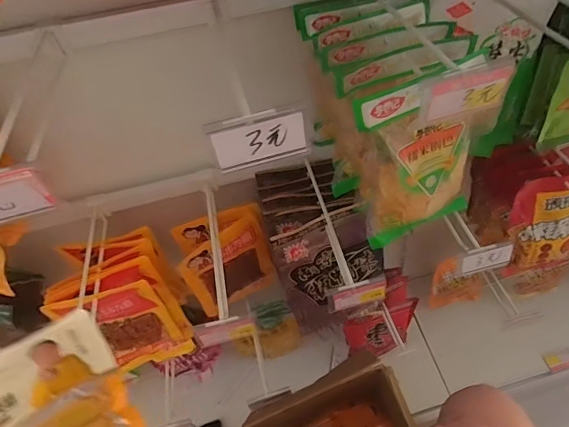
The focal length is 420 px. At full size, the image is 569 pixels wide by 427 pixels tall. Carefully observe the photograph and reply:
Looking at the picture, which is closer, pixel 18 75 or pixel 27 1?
pixel 27 1

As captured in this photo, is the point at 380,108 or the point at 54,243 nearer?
the point at 380,108

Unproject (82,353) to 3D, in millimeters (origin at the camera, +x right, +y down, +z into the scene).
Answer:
(-177, 124, 395)

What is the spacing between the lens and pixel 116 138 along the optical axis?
0.717 meters

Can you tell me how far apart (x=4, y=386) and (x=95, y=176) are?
43.0 centimetres

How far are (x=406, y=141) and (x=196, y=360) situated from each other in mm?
799

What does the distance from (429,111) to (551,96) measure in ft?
1.214

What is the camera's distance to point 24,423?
38.2 cm

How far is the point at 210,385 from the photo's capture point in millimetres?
1161

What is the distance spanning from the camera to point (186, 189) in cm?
76.9

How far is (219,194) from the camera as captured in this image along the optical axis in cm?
76.7

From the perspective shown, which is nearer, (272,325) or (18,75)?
(18,75)

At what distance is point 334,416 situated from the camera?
955 millimetres

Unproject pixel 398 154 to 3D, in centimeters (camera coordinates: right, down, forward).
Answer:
(11.6, -6.0, 42.3)

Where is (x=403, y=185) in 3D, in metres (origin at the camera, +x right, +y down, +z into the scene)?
(0.132, -0.031, 0.460)

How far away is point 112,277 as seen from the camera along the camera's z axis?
2.237 feet

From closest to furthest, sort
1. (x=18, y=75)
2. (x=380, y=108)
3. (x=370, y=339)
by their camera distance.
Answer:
(x=380, y=108) < (x=18, y=75) < (x=370, y=339)

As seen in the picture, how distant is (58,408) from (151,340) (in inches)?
14.22

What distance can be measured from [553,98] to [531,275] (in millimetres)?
640

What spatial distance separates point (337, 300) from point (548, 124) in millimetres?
424

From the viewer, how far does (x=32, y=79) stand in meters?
0.604

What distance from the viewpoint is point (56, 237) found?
750mm

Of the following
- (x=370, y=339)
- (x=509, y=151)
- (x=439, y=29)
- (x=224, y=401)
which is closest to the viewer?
(x=439, y=29)
